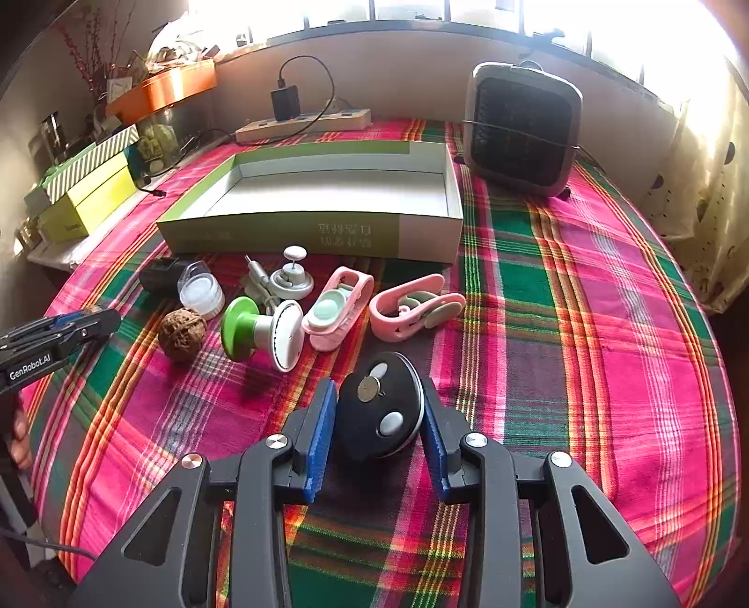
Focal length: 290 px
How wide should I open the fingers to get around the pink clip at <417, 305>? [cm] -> 2.4
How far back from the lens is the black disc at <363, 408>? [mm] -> 103
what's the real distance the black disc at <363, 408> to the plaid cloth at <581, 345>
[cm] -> 13.2
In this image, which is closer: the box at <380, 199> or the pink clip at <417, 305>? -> pink clip
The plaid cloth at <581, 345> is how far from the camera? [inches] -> 5.4
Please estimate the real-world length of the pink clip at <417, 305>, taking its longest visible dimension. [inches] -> 1.7
